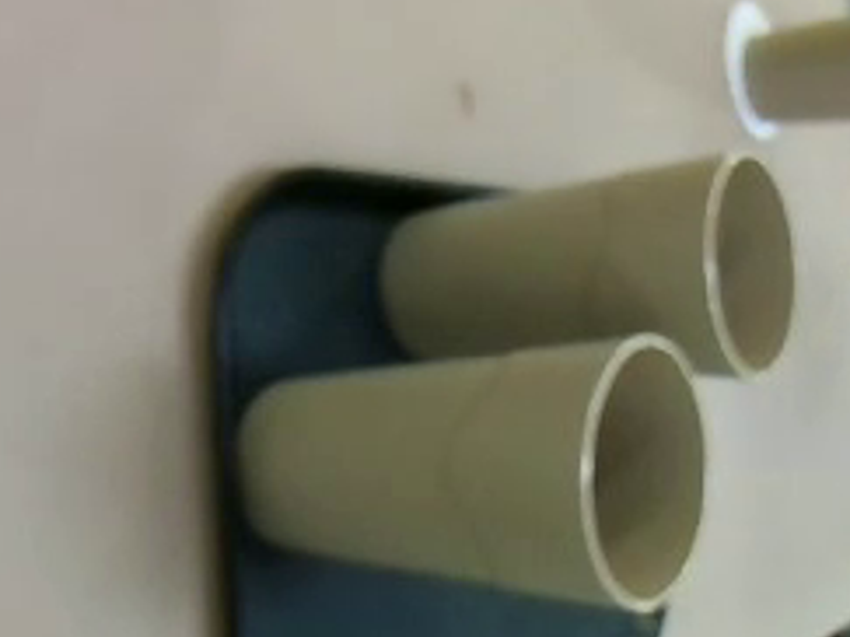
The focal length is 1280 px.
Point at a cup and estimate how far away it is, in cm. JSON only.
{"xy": [526, 470], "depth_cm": 37.6}
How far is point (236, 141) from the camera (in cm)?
47.0
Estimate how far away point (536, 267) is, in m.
0.476
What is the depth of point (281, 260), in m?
0.489
